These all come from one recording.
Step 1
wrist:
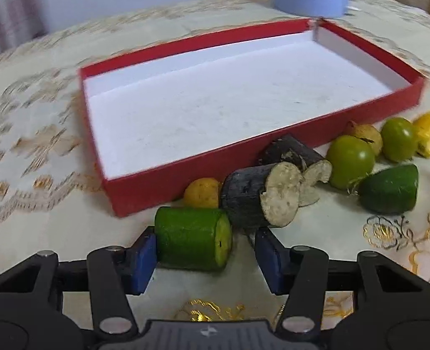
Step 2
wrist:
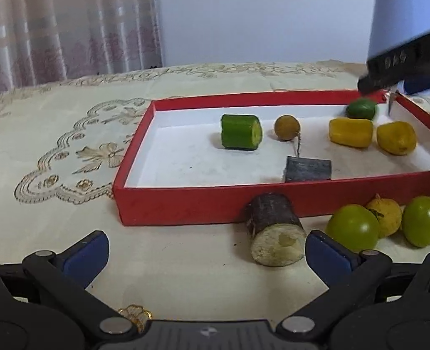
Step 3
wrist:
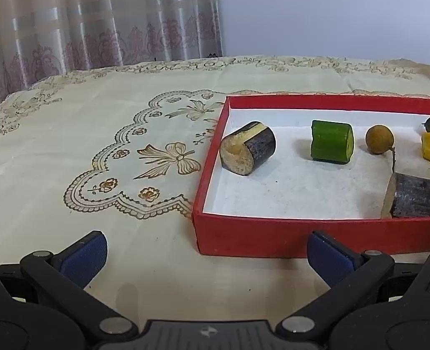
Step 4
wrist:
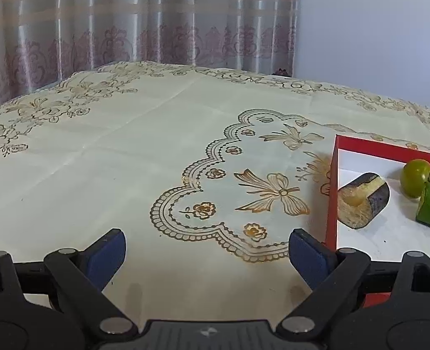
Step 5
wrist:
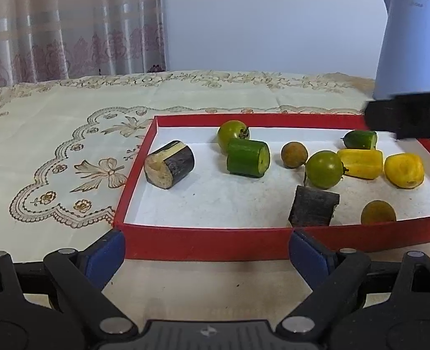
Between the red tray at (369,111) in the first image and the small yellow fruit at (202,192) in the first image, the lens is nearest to the small yellow fruit.
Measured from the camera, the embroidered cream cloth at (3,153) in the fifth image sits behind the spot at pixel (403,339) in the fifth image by 0.296 metres.
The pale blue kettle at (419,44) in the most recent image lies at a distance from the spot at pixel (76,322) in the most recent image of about 0.577 metres.
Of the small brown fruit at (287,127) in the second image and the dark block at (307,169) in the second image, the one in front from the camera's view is the dark block.
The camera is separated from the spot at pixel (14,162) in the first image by 0.240 metres.
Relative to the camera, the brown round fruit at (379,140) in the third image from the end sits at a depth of 0.250 metres.
